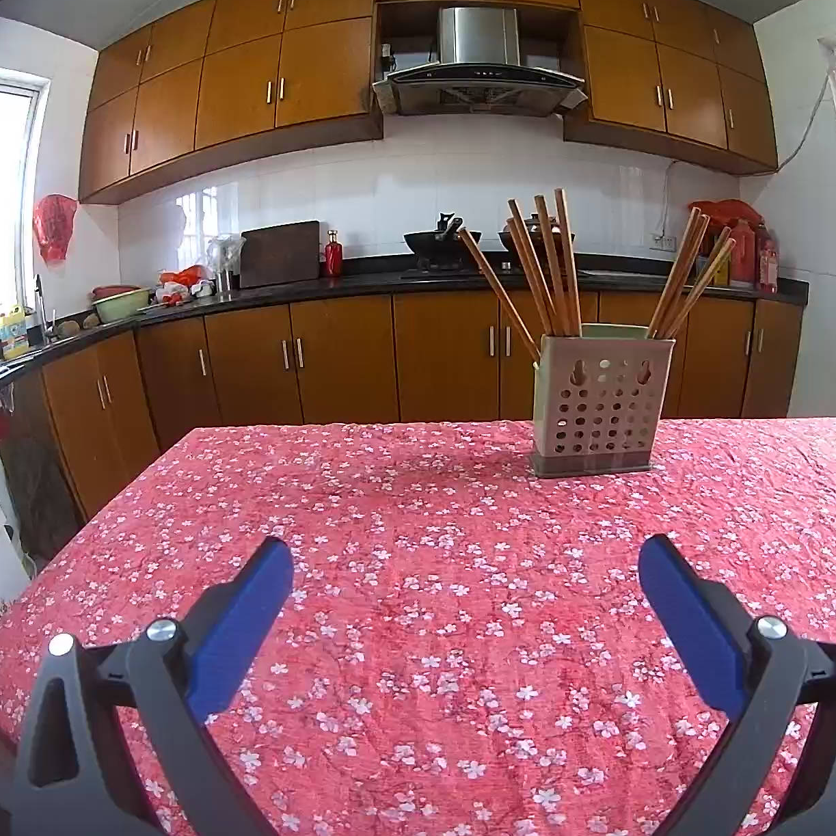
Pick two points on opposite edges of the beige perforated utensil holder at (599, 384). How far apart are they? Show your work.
True span ≈ 15.6 cm
Opposite edges: (601, 473), (605, 324)
Span in the image = √((605 - 601)² + (473 - 324)²) = 149 px
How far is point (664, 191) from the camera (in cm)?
184.6
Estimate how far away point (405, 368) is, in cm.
153.8
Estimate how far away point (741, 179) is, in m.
1.787
